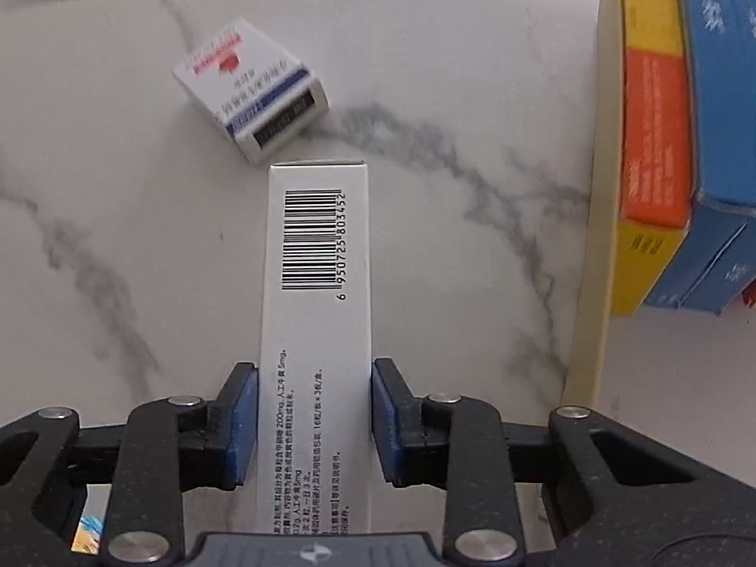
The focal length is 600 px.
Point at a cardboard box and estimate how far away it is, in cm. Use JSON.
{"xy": [315, 453], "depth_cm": 12.3}
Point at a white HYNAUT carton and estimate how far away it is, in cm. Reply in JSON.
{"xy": [262, 96], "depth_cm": 33.2}
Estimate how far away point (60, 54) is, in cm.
45.2
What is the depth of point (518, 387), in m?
0.26
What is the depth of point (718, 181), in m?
0.16
